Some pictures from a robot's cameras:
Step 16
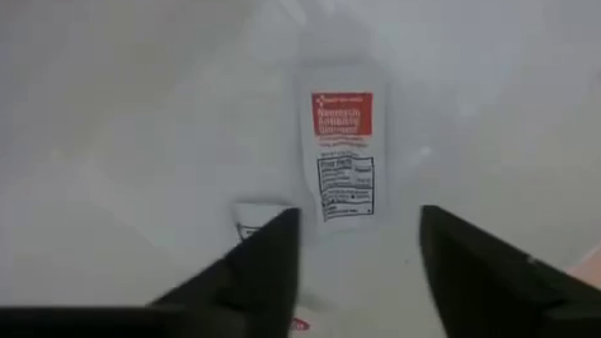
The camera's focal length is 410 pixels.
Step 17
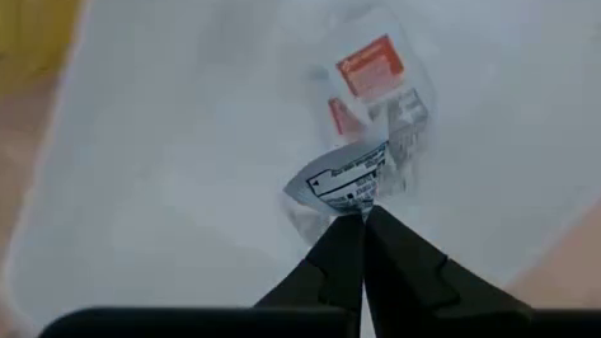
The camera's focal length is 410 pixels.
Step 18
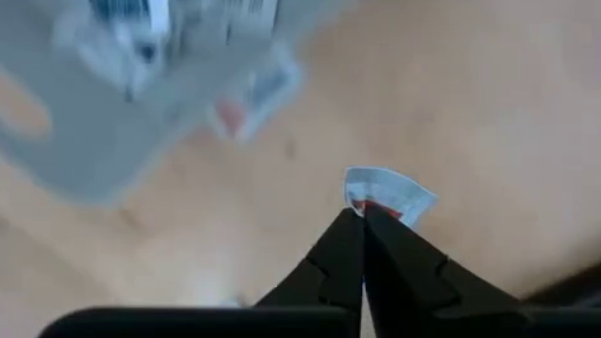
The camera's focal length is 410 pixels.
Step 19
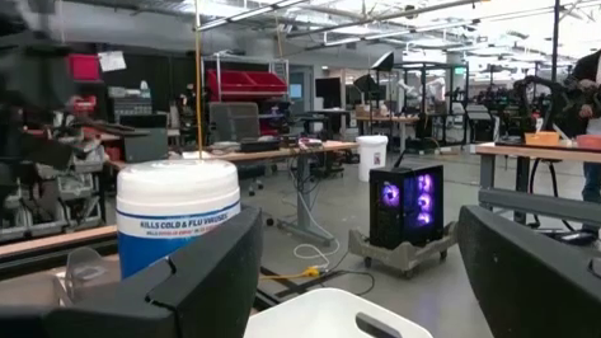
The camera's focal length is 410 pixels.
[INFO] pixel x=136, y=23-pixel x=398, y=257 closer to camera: Pixel x=398, y=257
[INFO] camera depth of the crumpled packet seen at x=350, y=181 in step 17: 100 mm
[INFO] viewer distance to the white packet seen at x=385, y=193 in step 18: 114 mm
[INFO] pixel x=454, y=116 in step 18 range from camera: 219 mm
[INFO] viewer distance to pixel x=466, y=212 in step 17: 176 mm
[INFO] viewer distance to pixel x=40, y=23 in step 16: 139 mm
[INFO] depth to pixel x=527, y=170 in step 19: 2292 mm
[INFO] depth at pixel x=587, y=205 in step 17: 167 mm
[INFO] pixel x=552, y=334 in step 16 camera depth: 54 mm
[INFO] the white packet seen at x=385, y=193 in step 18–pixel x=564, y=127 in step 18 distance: 160 mm
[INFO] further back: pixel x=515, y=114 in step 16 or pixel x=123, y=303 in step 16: Pixel x=123, y=303 in step 16
